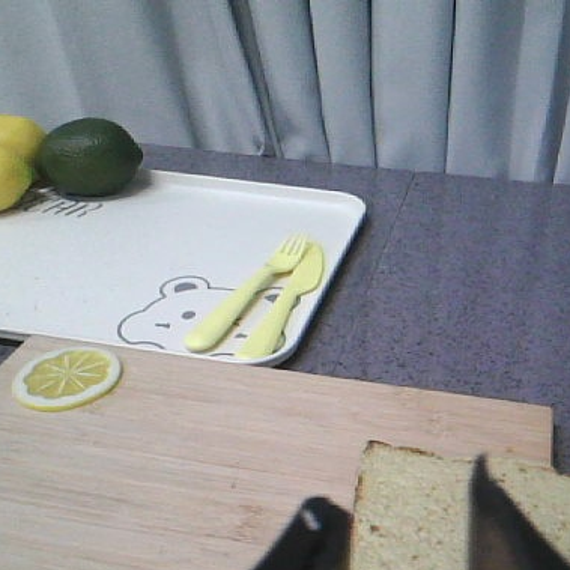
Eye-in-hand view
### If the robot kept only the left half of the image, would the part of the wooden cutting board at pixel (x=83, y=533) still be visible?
yes

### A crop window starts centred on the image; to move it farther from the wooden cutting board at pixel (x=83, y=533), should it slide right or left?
right

